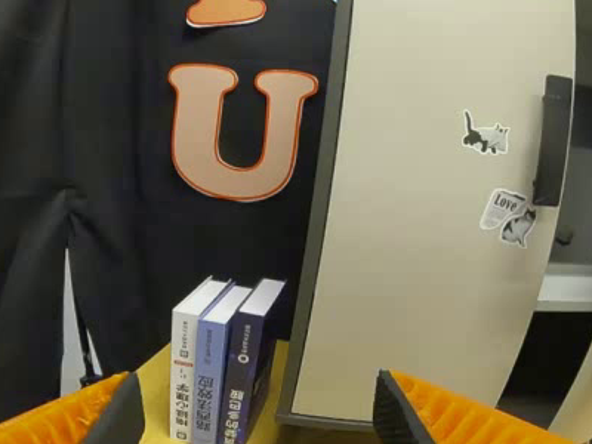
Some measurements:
Going by depth from the camera, is pixel [150, 388] the nearer one relative to pixel [591, 302]? Return a boolean.
False
Going by depth from the camera, is pixel [76, 204] the nearer one relative to pixel [313, 418]? Return a boolean.
False
What's the straight distance from pixel [76, 204] over to pixel [469, 382], in centimeters? Just the number.
102
Let me know whether pixel [537, 409] is farther from the camera than 98cm. Return a boolean.
False
What's the camera's distance to pixel [469, 382], in centimeters? Just the number.
56
i need the depth for pixel [350, 398]
(in centimeters) Just the number.
59
